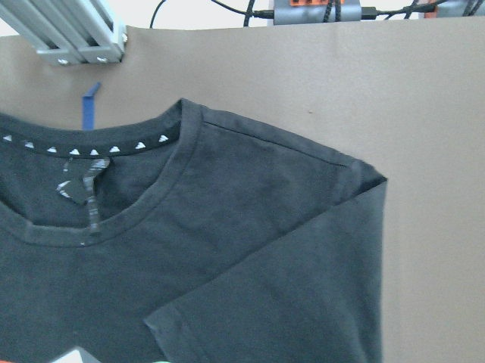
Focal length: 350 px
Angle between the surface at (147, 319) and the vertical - 90°
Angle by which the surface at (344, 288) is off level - 1°
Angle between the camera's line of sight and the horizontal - 81°
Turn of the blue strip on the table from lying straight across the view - 85°
